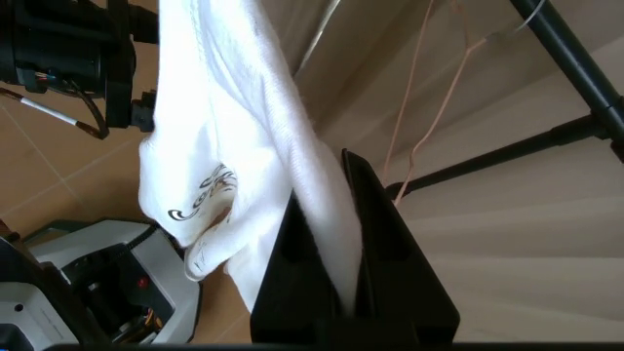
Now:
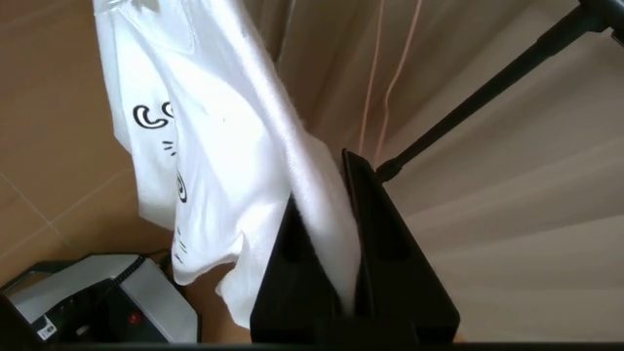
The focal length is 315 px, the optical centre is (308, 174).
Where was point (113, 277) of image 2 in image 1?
[125, 242]
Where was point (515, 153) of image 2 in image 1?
[511, 188]
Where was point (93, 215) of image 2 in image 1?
[104, 178]
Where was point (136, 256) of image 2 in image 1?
[147, 226]
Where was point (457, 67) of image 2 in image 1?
[475, 105]
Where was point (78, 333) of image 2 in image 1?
[90, 289]
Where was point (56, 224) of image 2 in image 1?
[69, 182]
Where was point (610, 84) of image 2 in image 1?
[605, 151]
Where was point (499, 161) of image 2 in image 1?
[496, 191]
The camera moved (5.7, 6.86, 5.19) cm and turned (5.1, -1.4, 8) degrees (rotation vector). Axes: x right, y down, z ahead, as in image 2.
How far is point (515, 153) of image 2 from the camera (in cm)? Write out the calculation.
Same point in image 1: (511, 188)
Lens distortion: small
Without the rotation = (511, 188) rotated by (-5.1, 1.4, -8) degrees = (525, 187)
Parallax in y = 187 − 153 = 34 px
Pixels from centre = 187 − 174 = 13 px
Depth = (focal length × move down − pixels from centre × move ahead) / parallax = (315 × 6.86 − 13 × 5.19) / 34 = (2160.9 − 67.47) / 34 = 2093.43 / 34 = 61.6 cm
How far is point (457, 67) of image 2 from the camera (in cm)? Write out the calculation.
Same point in image 1: (475, 105)
Lens distortion: small
Without the rotation = (475, 105) rotated by (-5.1, 1.4, -8) degrees = (472, 110)
Parallax in y = 110 − 67 = 43 px
Pixels from centre = 110 − 174 = -64 px
Depth = (focal length × move down − pixels from centre × move ahead) / parallax = (315 × 6.86 − (-64) × 5.19) / 43 = (2160.9 − (-332.16)) / 43 = 2493.06 / 43 = 58.0 cm
